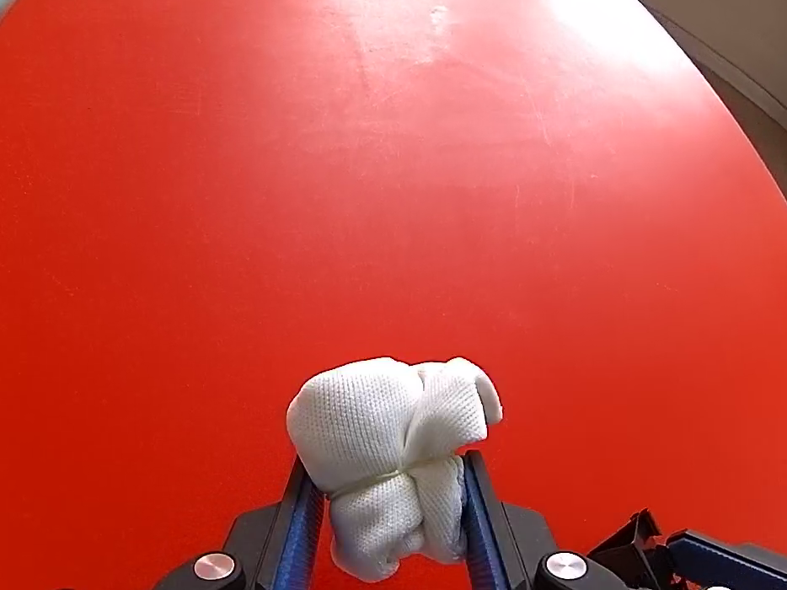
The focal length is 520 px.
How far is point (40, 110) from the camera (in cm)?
18.4
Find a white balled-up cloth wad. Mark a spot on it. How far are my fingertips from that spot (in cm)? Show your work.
Where the fingertips would meet: at (389, 477), depth: about 13.1 cm
White balled-up cloth wad: at (395, 436), depth: about 9.7 cm
Ahead = object depth - fingertip depth = 9.7 - 13.1 = -3.4 cm
Right of the fingertips: about 0.1 cm
Down from the fingertips: about -1.7 cm
Distance = sqrt(ahead^2 + right^2 + down^2) = sqrt((-3.4)^2 + 0.1^2 + (-1.7)^2) = 3.8 cm
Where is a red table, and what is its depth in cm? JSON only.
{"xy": [299, 150], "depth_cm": 20.0}
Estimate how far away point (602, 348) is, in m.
0.191
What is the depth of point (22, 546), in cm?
11.7
